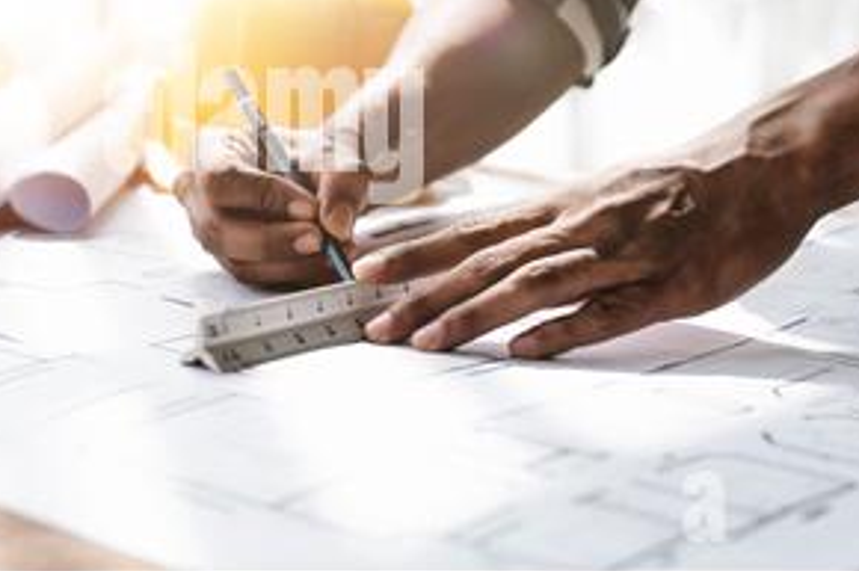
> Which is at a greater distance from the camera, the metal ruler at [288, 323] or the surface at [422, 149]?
It would be the surface at [422, 149].
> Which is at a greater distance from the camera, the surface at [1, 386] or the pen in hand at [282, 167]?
It would be the pen in hand at [282, 167].
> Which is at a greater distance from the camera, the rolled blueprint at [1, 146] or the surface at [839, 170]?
It would be the rolled blueprint at [1, 146].
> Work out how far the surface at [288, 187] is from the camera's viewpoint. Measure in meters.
Depth: 1.23 m.
